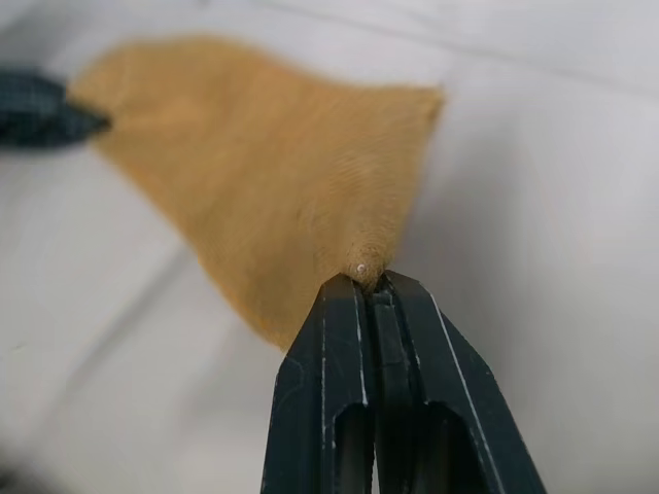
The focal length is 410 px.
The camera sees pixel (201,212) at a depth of 14.7 centimetres.
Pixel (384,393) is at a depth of 6.1 centimetres.
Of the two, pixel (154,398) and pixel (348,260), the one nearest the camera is pixel (348,260).
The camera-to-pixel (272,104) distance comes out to 17.0 centimetres.
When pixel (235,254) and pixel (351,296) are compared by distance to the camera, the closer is pixel (351,296).
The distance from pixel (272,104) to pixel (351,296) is 11.9 centimetres.
